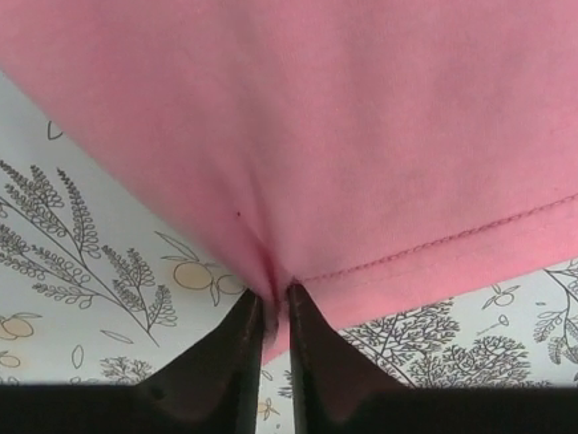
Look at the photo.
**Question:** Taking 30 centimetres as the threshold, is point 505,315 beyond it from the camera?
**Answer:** nope

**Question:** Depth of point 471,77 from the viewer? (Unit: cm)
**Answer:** about 10.6 centimetres

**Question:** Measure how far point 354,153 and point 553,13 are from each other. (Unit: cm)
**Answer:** about 4.6 centimetres

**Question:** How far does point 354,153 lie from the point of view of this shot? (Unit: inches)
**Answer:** about 4.6 inches

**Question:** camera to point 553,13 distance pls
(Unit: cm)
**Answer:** about 9.8 centimetres

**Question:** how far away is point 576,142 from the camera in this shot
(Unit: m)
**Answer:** about 0.118 metres

